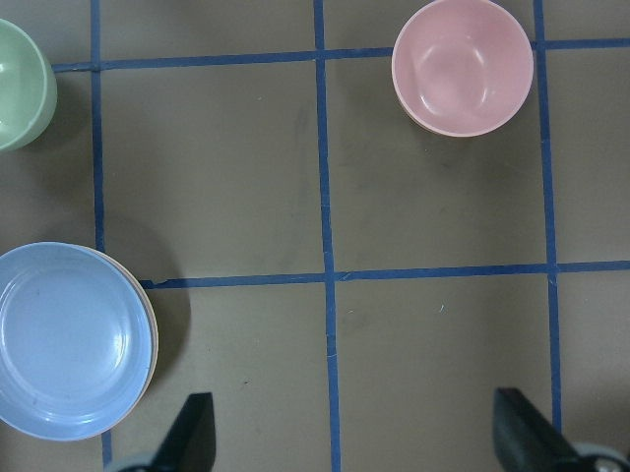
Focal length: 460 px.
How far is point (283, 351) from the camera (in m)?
0.492
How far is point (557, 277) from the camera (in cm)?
49.1
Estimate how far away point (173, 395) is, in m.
0.492
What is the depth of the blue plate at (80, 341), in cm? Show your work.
Actual size ≈ 20.0 cm
Edge pixels: (78, 246), (78, 439)
Size in pixels = 439 - 246 = 193 px
Distance from the camera = focal length · actual size / size in pixels = 460 · 20.0 / 193 = 47.7 cm
